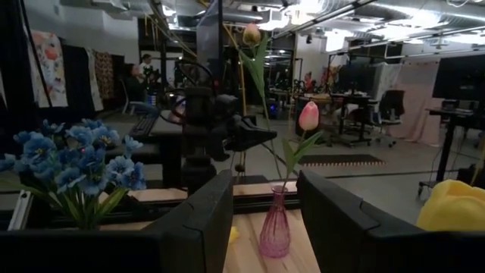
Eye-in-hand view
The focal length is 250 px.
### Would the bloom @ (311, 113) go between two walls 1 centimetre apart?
No

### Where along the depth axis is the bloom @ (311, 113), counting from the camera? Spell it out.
Forty-one centimetres

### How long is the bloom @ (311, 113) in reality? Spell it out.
Five centimetres

